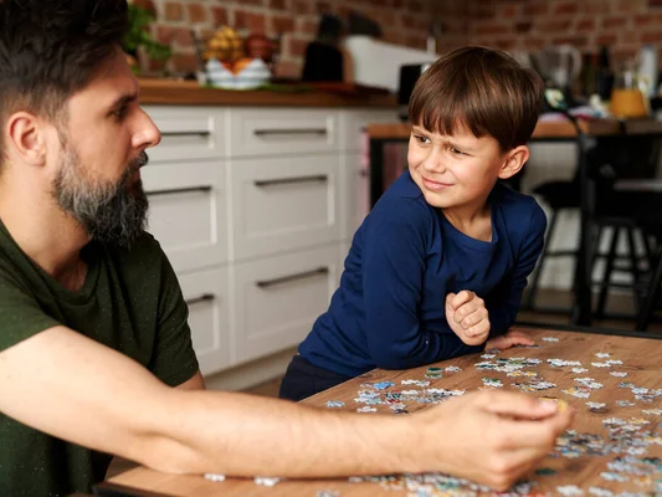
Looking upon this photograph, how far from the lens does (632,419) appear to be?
101 centimetres

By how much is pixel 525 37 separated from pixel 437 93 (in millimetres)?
4851

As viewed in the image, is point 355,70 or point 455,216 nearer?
point 455,216

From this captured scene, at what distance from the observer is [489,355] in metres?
1.37

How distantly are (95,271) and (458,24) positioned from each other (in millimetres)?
5377

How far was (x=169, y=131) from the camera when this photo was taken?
10.5 ft

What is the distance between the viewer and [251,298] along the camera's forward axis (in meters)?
3.67

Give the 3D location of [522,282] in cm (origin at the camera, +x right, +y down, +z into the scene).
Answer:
(36, 7, 172)

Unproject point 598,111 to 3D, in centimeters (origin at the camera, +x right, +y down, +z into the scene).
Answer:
(122, -63, 413)

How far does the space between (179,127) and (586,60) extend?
10.7 feet

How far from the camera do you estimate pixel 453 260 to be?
1.56 metres

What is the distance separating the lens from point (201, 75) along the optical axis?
3.76 m

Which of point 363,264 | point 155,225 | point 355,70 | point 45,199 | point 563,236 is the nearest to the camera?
point 45,199

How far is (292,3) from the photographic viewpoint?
15.9 feet

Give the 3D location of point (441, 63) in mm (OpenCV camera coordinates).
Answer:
(194, -324, 1587)

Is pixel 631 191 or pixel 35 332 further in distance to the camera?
pixel 631 191

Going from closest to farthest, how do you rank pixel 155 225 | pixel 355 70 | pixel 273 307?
1. pixel 155 225
2. pixel 273 307
3. pixel 355 70

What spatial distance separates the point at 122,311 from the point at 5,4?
449mm

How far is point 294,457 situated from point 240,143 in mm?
2763

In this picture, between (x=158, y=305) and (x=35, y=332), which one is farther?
(x=158, y=305)

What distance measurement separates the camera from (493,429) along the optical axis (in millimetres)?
841

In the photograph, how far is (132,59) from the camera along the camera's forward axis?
343 centimetres

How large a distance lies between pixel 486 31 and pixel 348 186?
8.68 feet
